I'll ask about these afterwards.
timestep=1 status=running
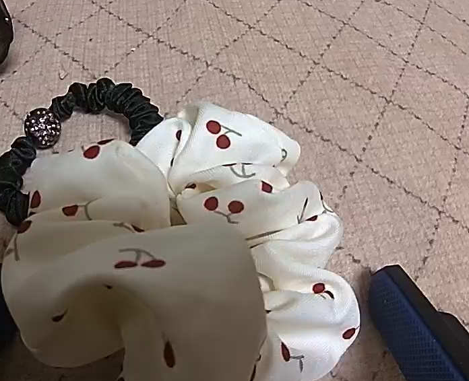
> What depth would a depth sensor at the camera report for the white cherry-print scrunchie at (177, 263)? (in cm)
Its depth is about 6.4 cm.
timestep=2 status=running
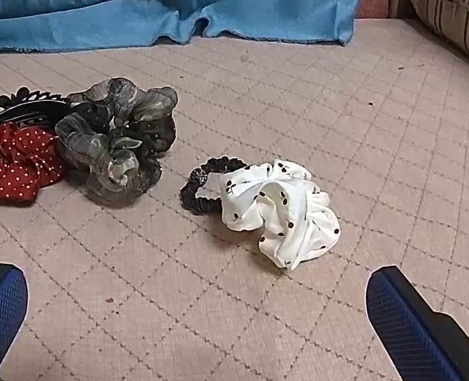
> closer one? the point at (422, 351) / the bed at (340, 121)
The point at (422, 351) is closest.
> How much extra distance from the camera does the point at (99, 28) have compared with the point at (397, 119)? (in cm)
Around 13.5 cm deeper.
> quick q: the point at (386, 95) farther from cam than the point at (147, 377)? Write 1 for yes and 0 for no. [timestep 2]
1
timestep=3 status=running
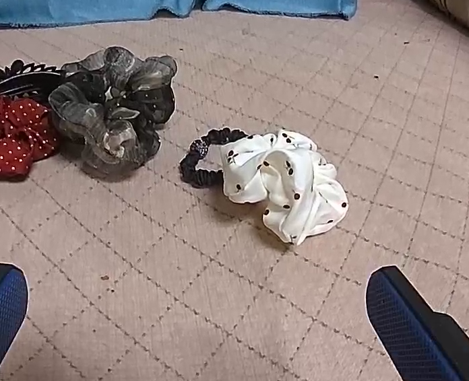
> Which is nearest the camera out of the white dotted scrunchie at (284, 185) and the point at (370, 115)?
The white dotted scrunchie at (284, 185), it seems.
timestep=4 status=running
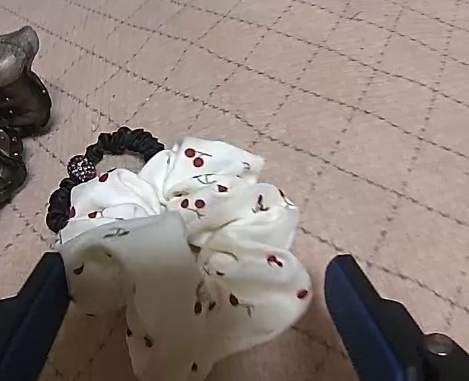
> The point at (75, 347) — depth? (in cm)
Maybe 14.0 cm.
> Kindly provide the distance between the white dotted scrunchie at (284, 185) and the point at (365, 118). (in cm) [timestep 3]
Close to 16.1 cm.
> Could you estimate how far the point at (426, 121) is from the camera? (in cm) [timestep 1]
Looks like 15.3 cm.
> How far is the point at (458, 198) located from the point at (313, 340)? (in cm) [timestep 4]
About 8.2 cm apart.
